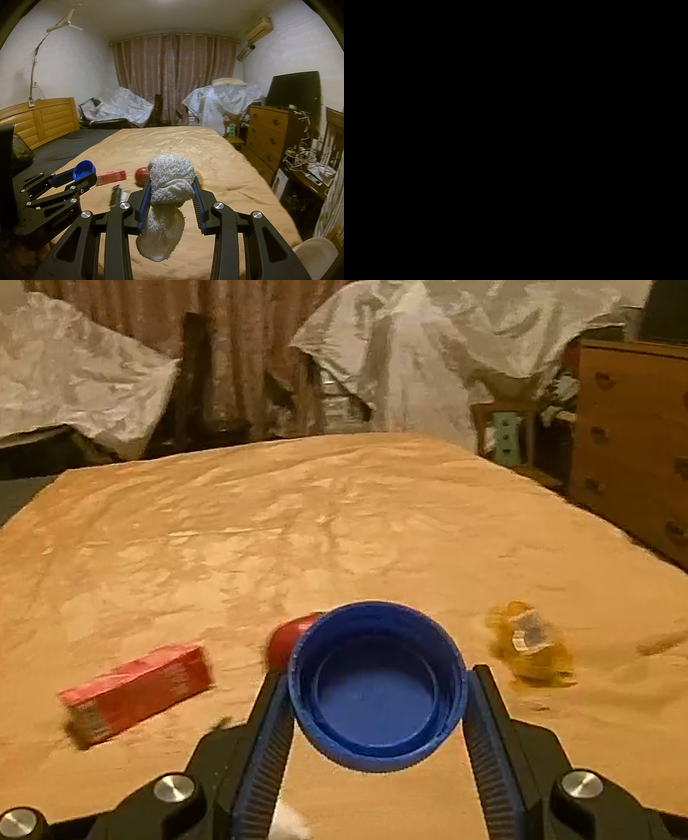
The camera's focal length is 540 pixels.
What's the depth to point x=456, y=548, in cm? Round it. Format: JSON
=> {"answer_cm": 71}
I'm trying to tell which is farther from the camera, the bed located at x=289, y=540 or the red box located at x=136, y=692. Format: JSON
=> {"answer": "bed"}
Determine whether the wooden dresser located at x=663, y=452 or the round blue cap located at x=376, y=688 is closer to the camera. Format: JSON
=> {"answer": "round blue cap"}
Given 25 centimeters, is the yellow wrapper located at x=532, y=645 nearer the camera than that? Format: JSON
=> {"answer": false}
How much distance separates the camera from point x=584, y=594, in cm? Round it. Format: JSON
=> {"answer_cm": 57}
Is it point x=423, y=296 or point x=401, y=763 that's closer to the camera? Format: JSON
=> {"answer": "point x=401, y=763"}
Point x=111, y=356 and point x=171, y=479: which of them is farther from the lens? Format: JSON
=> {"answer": "point x=111, y=356"}
